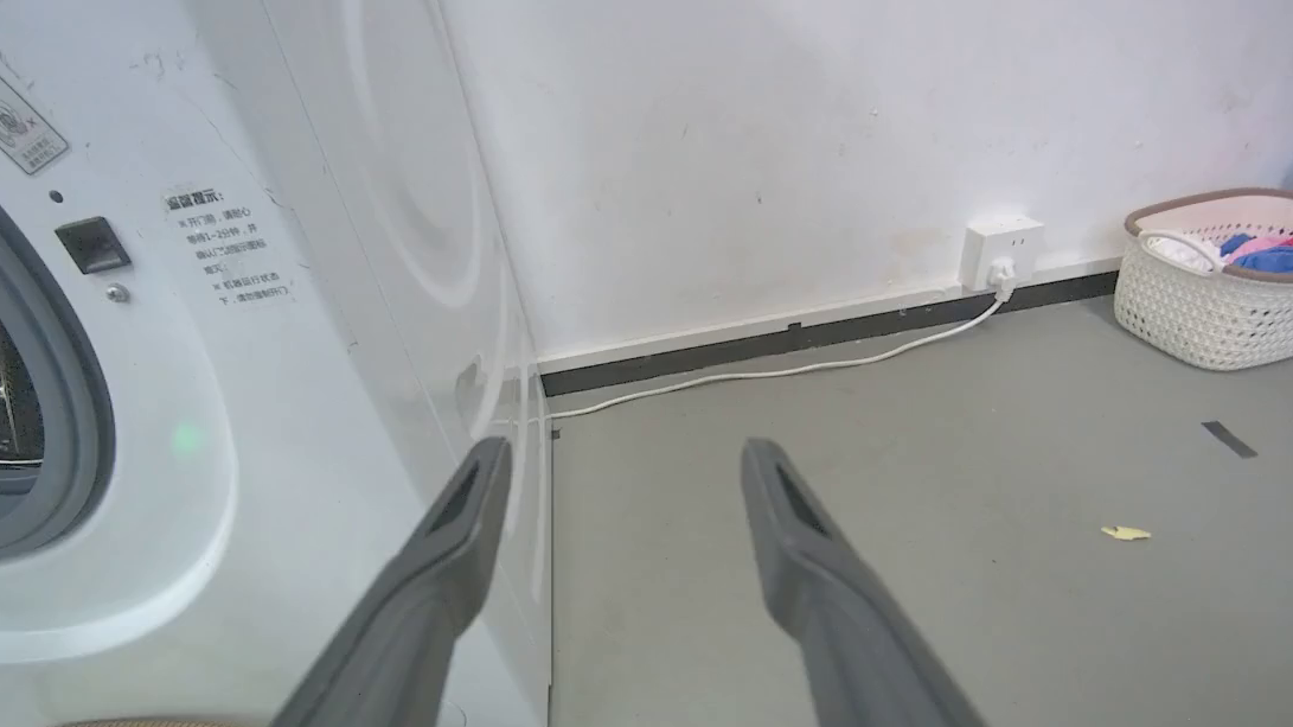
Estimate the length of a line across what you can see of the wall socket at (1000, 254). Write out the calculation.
Real size ~ 10.8 cm
Edge pixels: (961, 254), (1038, 254)
Size in the image = 1038 - 961 = 77 px
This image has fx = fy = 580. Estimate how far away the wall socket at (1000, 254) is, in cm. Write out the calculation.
Depth = focal length * real size / size in the image = 580 * 10.8 / 77 = 81.4 cm
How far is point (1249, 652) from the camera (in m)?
0.466
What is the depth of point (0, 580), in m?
0.363
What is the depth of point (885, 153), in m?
0.740
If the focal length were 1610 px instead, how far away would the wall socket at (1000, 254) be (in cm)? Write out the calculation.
Depth = focal length * real size / size in the image = 1610 * 10.8 / 77 = 225.8 cm
